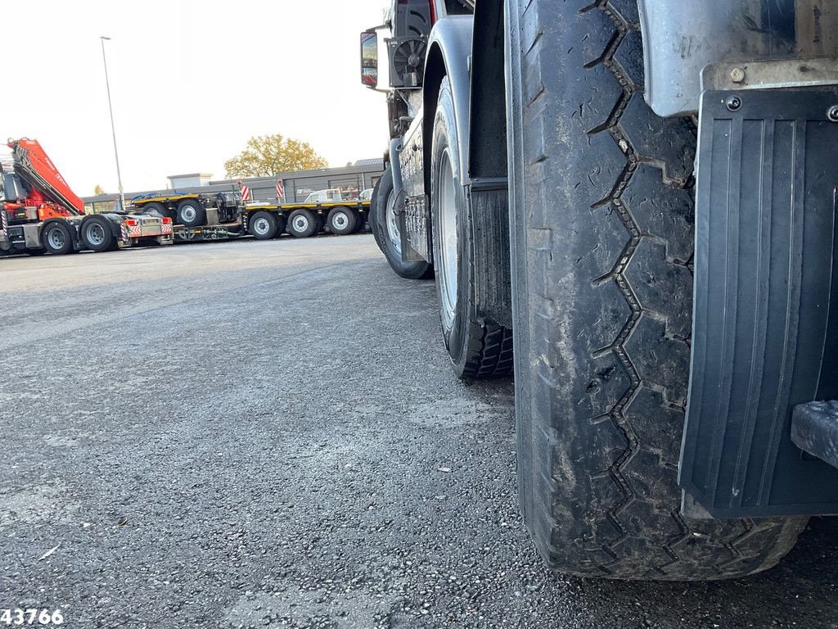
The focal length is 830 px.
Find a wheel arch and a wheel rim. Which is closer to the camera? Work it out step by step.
Wheel arch: at (457, 74), depth ≈ 261.2 cm
Wheel rim: at (448, 235), depth ≈ 302.9 cm
Comparison: 261.2 < 302.9
Closer to the camera: wheel arch
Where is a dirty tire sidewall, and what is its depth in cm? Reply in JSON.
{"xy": [465, 322], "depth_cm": 268.4}
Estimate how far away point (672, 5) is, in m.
2.100
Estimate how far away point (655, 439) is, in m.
2.173
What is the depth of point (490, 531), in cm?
236.8
